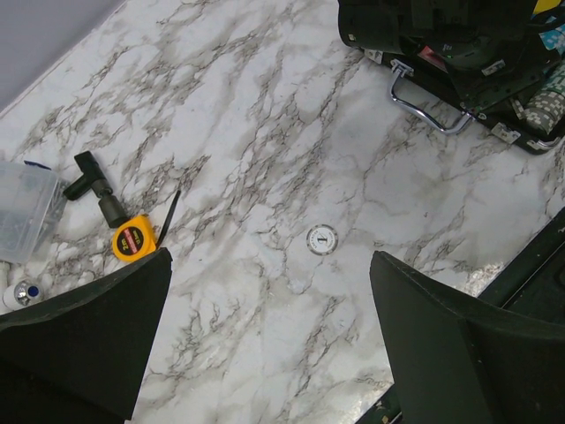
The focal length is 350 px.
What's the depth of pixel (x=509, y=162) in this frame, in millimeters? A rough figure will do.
426
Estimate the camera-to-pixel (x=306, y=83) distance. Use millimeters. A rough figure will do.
495
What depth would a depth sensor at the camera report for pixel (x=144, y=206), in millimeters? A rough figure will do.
495
